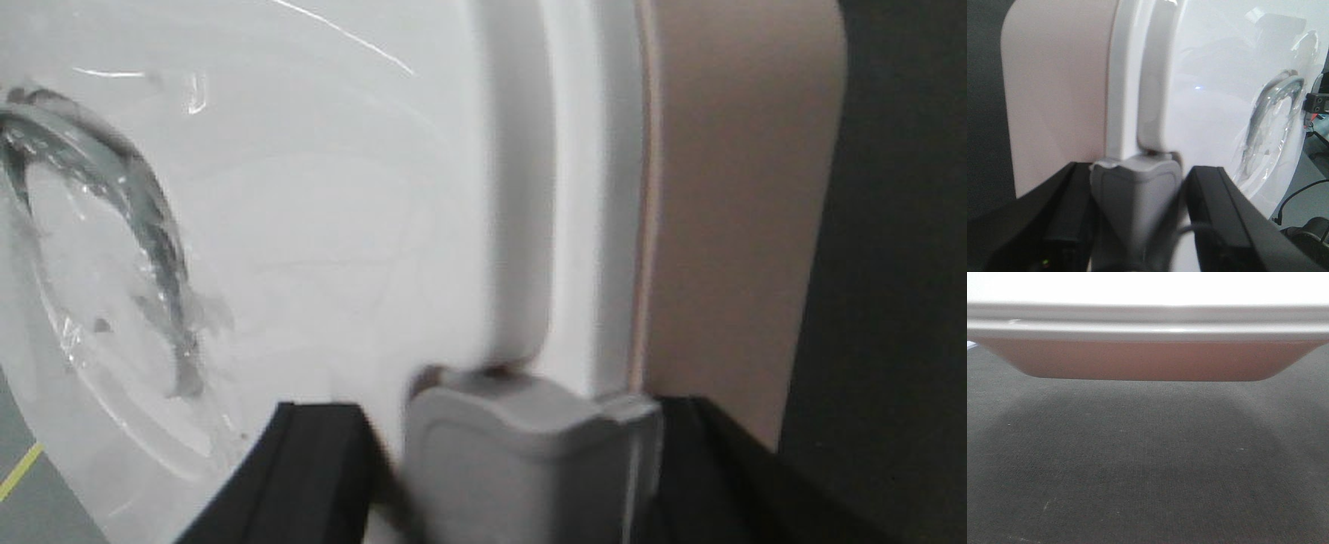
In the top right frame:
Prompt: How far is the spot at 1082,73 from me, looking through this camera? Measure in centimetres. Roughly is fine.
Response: Around 9cm.

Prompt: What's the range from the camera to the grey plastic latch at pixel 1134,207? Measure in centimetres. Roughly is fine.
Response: Around 9cm.

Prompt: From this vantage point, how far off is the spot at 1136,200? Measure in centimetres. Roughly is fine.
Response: Around 9cm.

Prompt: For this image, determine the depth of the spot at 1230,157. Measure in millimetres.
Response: Around 177mm.

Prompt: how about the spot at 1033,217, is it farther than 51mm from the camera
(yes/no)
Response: Yes.

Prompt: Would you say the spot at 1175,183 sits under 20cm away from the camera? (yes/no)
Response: Yes.

